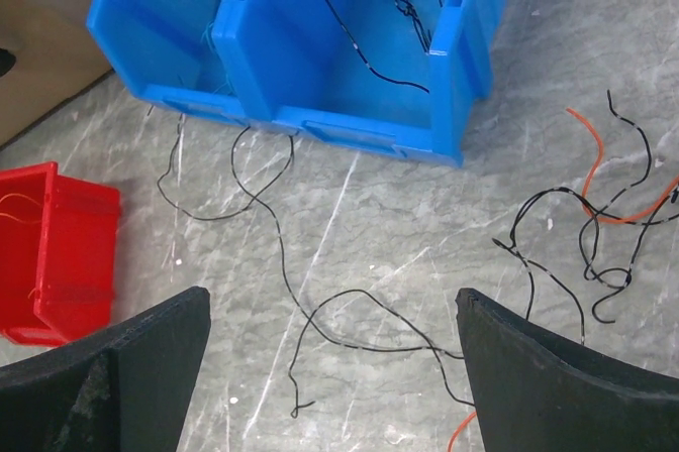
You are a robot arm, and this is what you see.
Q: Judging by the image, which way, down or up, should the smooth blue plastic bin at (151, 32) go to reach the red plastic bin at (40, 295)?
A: Down
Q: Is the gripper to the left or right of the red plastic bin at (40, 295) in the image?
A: Right
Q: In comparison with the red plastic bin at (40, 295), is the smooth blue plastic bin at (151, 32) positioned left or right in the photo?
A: Right
